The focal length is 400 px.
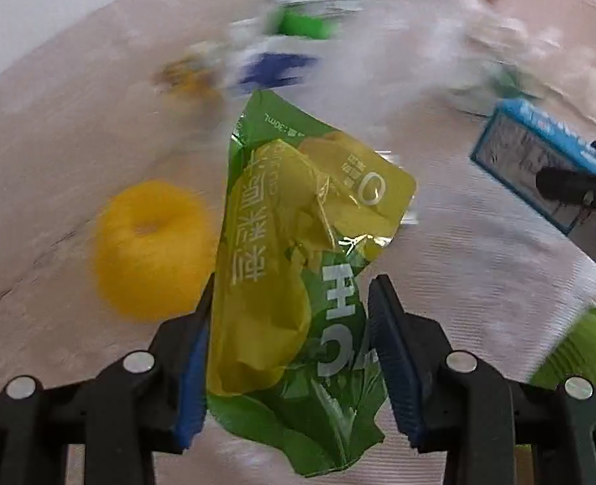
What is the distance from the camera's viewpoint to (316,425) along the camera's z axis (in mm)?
95

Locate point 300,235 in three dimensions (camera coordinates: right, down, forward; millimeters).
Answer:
(1, -2, 101)

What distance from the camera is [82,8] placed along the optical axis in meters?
0.388

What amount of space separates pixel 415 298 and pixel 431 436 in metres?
0.185

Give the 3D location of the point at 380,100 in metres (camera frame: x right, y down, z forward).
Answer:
(0.070, -0.118, 0.318)

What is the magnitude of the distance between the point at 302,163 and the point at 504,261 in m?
0.204

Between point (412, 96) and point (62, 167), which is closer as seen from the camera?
point (62, 167)

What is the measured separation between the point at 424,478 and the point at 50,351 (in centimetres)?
24.3

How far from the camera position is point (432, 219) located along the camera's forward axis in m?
0.268

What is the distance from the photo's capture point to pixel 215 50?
0.247 meters

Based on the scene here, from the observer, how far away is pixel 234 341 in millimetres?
99

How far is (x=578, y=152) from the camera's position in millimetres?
175

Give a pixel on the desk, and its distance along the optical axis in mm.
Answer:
(12, 172), 287 mm

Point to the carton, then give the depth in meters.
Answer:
(534, 153), 0.187 meters

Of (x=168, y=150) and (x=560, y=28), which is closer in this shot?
(x=168, y=150)

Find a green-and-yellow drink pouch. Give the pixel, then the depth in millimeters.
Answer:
[305, 284], 99 millimeters

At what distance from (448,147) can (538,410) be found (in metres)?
0.263

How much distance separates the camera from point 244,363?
9.7cm

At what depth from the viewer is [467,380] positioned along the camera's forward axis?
7.1 cm

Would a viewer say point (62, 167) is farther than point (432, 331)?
Yes
